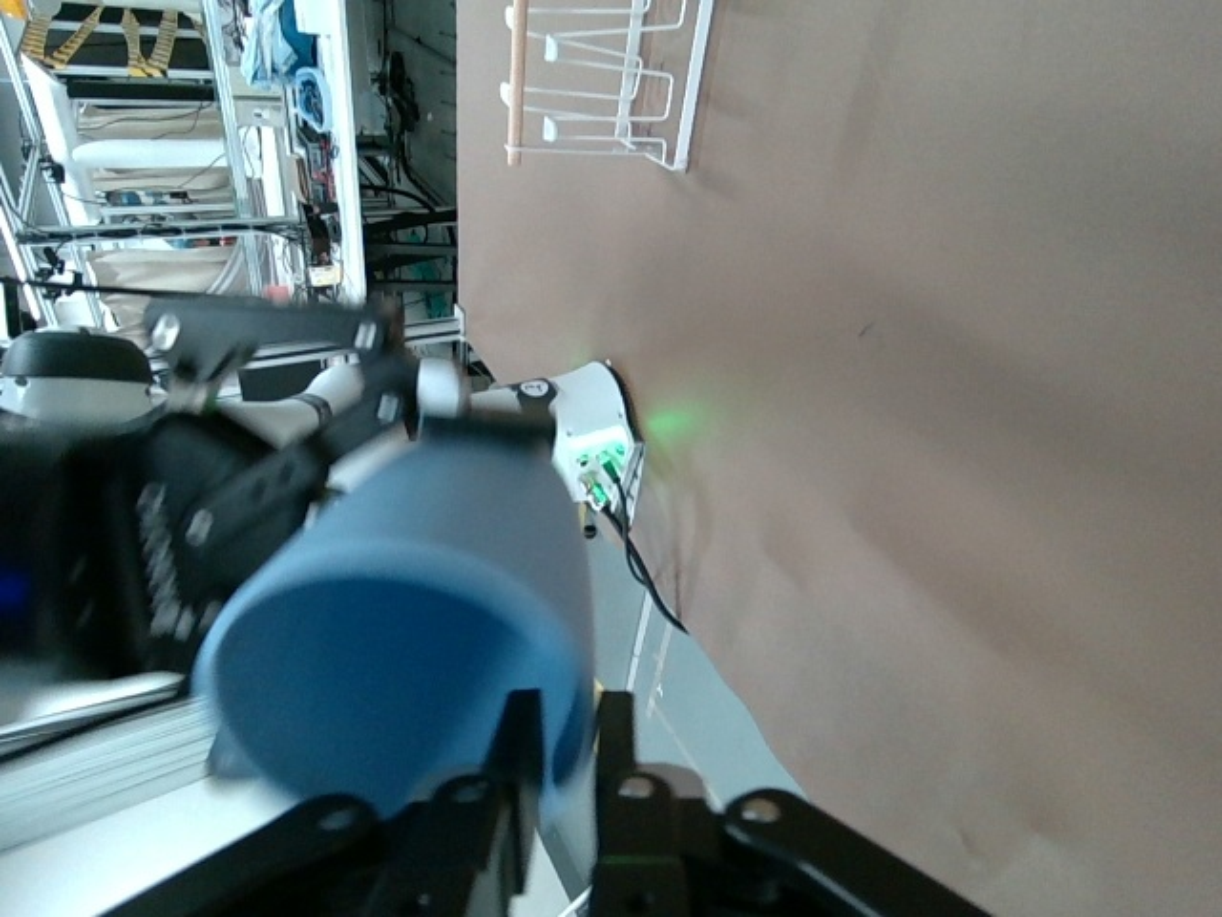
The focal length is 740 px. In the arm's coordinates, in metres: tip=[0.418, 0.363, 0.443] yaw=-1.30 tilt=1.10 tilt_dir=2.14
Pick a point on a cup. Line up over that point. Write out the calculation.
Cup: pixel (401, 629)
Where the gripper would land: right of the image
Offset right in the image ≈ -0.052 m
Offset up in the image ≈ 0.004 m
Image right, in the arm's axes = (cos(yaw), sin(yaw)) = (cos(-1.30), sin(-1.30)) = (0.267, -0.964)
Image up, in the arm's axes = (-sin(yaw), cos(yaw)) = (0.964, 0.267)
Move = offset right × image right + offset up × image up = -0.052 × (0.267, -0.964) + 0.004 × (0.964, 0.267) = (-0.010, 0.051) m
New position = tip + move = (0.418, 0.363) + (-0.010, 0.051) = (0.408, 0.414) m
Length of the move = √((-0.010)² + 0.051²) = 0.052 m
Lined up already (within 0.02 m)? 0.052 ≥ 0.02, so no
